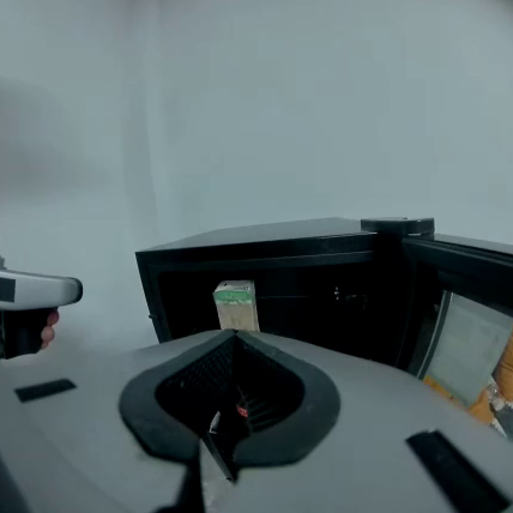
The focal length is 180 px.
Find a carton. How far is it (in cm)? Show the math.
Pixel: (235, 306)
Opposite edges: (217, 308), (255, 304)
Span in the image = √((255 − 217)² + (308 − 304)²) = 38 px
Real span ≈ 5.6 cm
Distance = focal length × real span / span in the image = 180 × 5.6 / 38 = 26.5 cm
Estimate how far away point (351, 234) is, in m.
0.184
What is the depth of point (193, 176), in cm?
56.9
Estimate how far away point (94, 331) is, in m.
0.444
